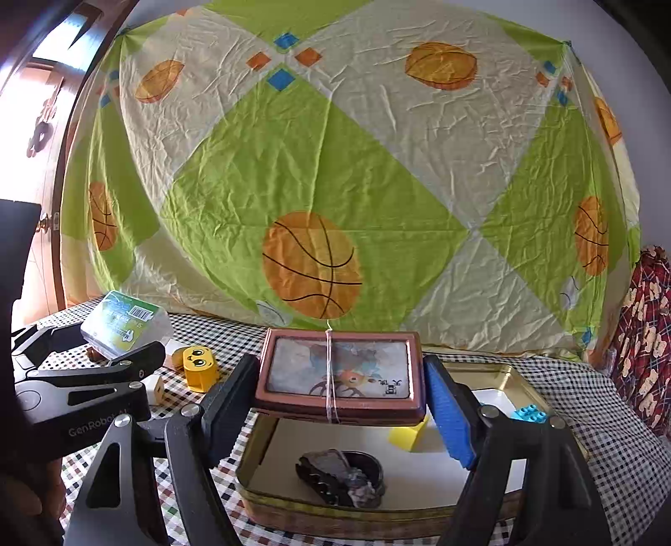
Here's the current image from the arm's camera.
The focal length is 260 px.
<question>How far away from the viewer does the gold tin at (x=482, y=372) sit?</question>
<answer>Close to 11.4 inches.</answer>
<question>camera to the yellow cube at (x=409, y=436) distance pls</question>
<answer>Looks like 7.8 inches.</answer>
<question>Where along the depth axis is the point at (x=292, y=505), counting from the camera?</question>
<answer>Maybe 4.1 inches.</answer>
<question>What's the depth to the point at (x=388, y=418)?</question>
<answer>Roughly 3.6 inches from the viewpoint.</answer>
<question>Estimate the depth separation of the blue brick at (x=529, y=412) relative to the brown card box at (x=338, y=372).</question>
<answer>The blue brick at (x=529, y=412) sits 3.2 inches further back.</answer>
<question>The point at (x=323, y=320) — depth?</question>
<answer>16.0 inches from the camera.</answer>
